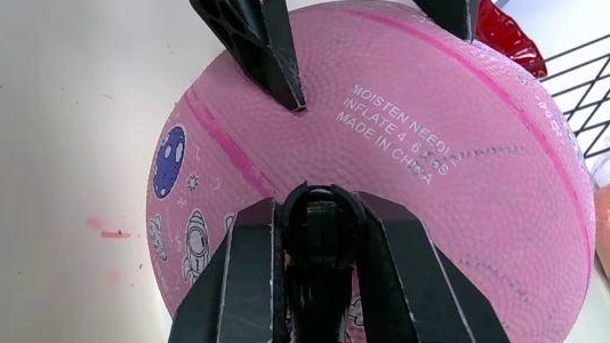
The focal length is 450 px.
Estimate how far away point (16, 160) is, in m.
0.233
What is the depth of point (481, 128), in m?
0.112
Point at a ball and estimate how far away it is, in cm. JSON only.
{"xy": [422, 119], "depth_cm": 11.1}
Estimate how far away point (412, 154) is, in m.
0.107
